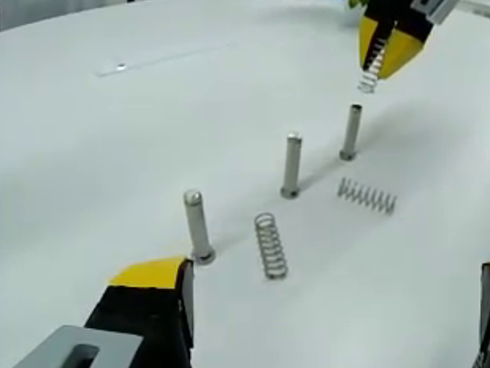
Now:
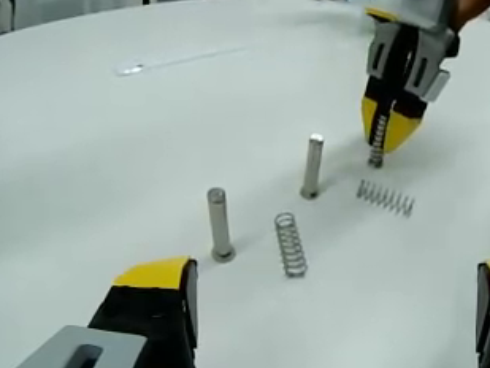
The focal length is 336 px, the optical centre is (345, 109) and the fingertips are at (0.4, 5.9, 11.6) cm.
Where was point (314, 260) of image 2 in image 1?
[294, 262]
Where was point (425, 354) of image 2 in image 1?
[412, 357]
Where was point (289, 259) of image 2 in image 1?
[269, 260]
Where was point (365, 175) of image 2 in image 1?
[346, 173]
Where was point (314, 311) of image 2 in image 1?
[299, 313]
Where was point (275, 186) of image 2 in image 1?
[254, 186]
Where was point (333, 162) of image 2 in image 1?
[313, 161]
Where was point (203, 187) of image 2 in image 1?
[180, 190]
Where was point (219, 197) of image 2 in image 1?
[196, 199]
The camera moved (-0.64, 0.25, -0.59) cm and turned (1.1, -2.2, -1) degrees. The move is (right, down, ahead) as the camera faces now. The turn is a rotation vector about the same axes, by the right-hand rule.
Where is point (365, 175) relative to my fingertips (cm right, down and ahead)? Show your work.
Match in image 1: (346, 173)
Lens distortion: small
Without the rotation = (346, 173) rotated by (-1.1, 2.2, 1) degrees = (358, 180)
Disparity in x = 358 - 365 = -7 px, too small to triangulate
Depth ≈ 32.5 cm
Right of the camera = (x - centre x) × depth / focal length = (365 - 345) × 32.5 / 336 = 1.9 cm
Down from the camera = (y - centre y) × depth / focal length = (175 - 109) × 32.5 / 336 = 6.4 cm
From the fingertips = (right, down, depth) - fingertips = (1.9, 6.4, 32.5) - (0.4, 5.9, 11.6) = (1.5, 0.5, 20.9) cm
Would the fingertips close on that exact spot? no
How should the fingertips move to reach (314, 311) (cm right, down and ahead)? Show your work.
Match in image 1: (299, 313)
Lens distortion: too large to triangulate
Depth ≈ 18.2 cm
Right of the camera ≈ -1.9 cm
Down from the camera ≈ 12.6 cm
From the fingertips = (right, down, depth) - fingertips = (-1.9, 12.6, 18.2) - (0.4, 5.9, 11.6) = (-2.3, 6.7, 6.6) cm
Would the fingertips close on that exact spot? no
